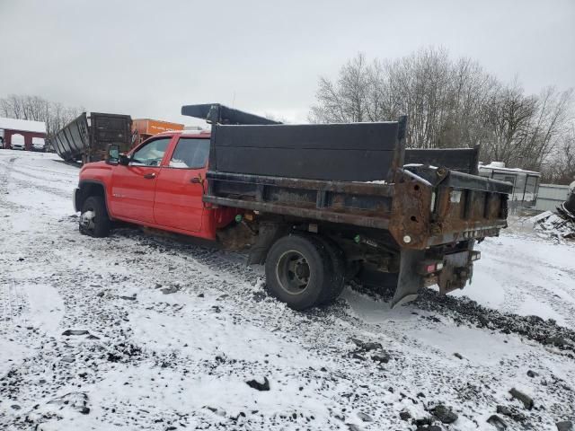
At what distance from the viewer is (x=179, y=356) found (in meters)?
2.96

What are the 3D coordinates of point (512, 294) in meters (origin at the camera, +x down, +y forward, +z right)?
(1.14, 5.53, 3.27)

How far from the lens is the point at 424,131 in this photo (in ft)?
96.0

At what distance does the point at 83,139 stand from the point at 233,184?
17662mm

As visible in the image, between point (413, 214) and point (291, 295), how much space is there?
1.65 meters

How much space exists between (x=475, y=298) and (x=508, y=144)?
31.0 meters

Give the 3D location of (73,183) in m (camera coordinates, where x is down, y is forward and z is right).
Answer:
(-1.29, 15.47, -8.70)

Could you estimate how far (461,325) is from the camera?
4.13 metres

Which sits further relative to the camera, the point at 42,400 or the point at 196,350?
the point at 196,350

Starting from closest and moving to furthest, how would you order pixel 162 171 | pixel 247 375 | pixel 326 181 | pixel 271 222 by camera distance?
1. pixel 247 375
2. pixel 326 181
3. pixel 271 222
4. pixel 162 171

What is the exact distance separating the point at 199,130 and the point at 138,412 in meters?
4.06

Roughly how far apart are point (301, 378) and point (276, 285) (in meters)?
1.55

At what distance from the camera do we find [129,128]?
19719mm

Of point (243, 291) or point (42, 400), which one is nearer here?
point (42, 400)

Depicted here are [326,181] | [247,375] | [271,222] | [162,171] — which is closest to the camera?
[247,375]

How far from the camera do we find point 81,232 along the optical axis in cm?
693

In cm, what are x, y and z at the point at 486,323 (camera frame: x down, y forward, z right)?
(119, 420, 219)

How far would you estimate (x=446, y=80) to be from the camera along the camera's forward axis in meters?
29.6

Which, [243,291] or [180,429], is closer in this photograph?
[180,429]

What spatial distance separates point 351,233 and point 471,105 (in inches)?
1181

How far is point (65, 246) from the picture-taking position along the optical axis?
589cm

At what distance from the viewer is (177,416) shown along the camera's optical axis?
227cm

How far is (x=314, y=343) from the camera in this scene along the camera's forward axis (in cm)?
344
